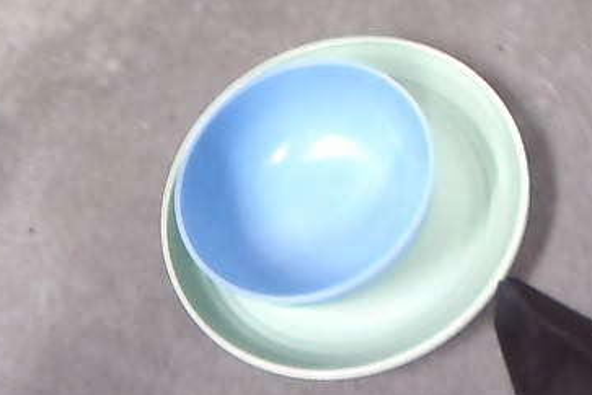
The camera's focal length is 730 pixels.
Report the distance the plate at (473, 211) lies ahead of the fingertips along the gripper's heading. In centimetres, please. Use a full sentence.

Moving straight along its axis, the tool tip reaches the level of the plate at (473, 211) after 23.5 cm.

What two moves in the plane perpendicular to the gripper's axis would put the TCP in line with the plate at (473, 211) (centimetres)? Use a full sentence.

To center the plate at (473, 211) on the tool axis, the gripper moves 12.8 cm right and 10.7 cm down.

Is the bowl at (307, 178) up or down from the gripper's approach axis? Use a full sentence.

In the gripper frame, pointing straight at the bowl at (307, 178) requires the gripper to move down.

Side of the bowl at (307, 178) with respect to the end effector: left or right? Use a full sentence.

In this image, the bowl at (307, 178) sits on the gripper's right.

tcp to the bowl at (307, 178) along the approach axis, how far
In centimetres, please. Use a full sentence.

For the fingertips to be even with the bowl at (307, 178), the arm must advance 28.7 cm.

